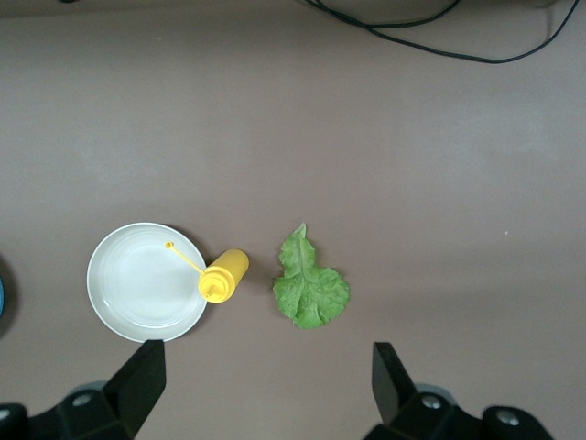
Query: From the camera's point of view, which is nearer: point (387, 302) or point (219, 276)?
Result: point (219, 276)
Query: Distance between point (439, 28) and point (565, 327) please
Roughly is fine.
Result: 53 cm
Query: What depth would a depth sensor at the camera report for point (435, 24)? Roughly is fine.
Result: 55 cm
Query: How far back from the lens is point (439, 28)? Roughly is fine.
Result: 55 cm
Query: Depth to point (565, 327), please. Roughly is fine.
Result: 59 cm
